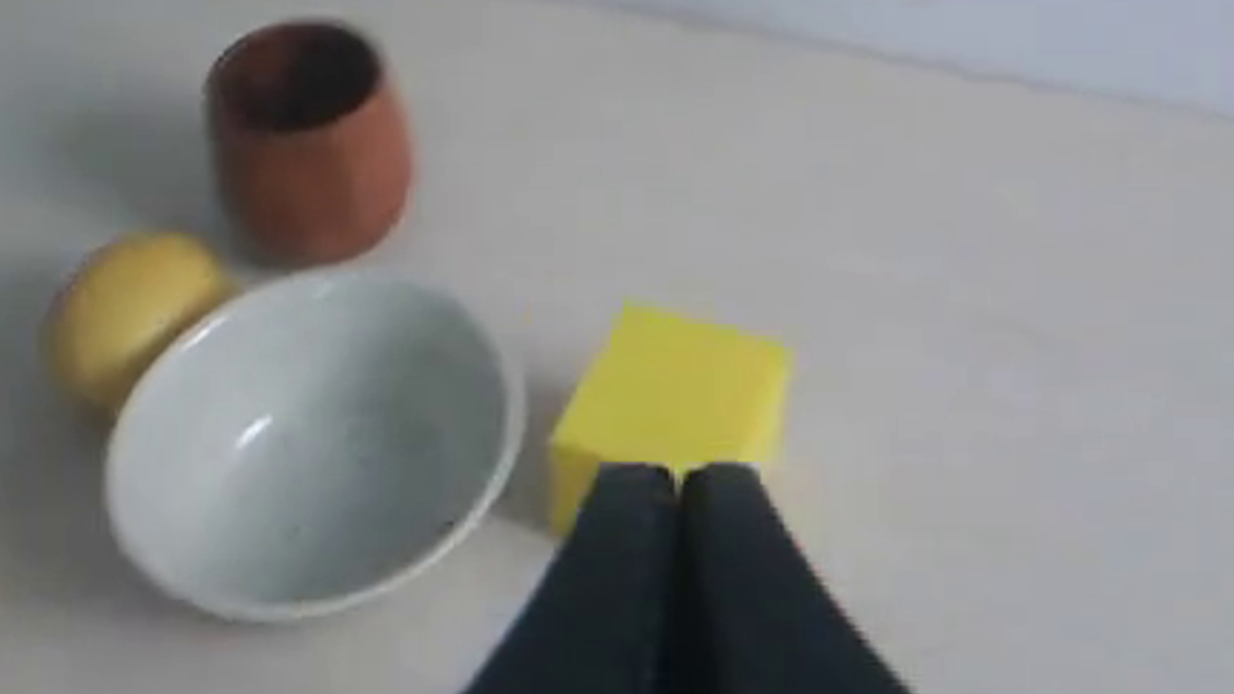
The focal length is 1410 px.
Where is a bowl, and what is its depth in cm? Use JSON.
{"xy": [319, 440], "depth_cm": 48.9}
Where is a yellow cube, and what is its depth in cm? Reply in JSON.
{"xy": [684, 391], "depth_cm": 46.5}
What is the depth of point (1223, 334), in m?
0.552
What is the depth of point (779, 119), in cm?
62.1
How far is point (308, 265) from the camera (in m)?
0.560
